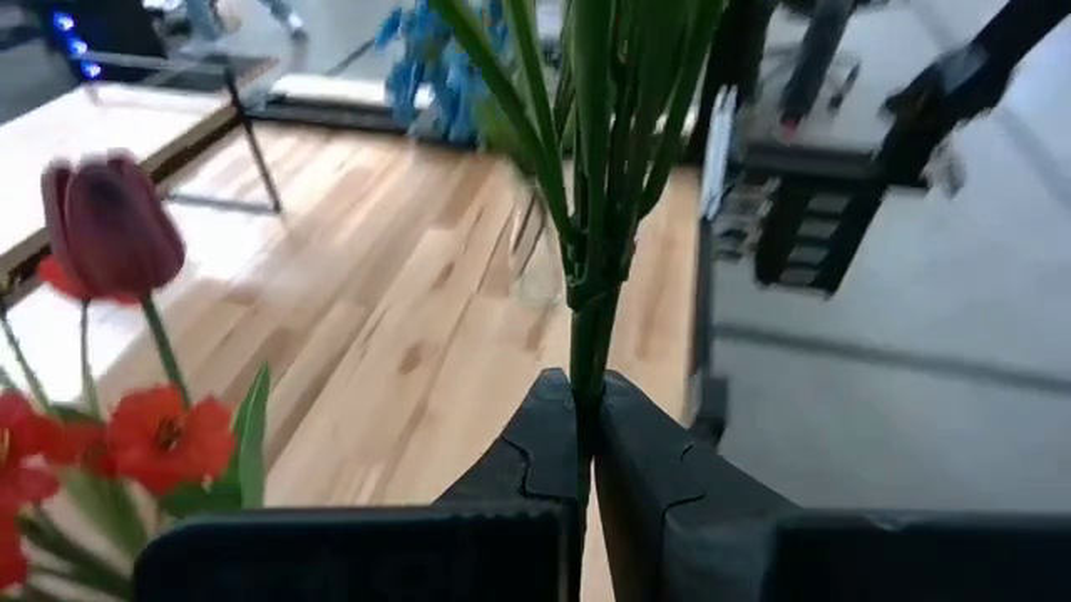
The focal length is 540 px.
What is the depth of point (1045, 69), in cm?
312.3
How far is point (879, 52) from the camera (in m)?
3.335
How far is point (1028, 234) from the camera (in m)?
2.021
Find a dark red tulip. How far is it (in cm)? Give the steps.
Pixel: (112, 234)
Opposite edges: (77, 167), (142, 297)
Size in pixels = √((142 - 77)² + (297 - 167)²) = 145 px
Physical size ≈ 4.4 cm
Distance = focal length × physical size / size in pixels = 540 × 4.4 / 145 = 16.4 cm
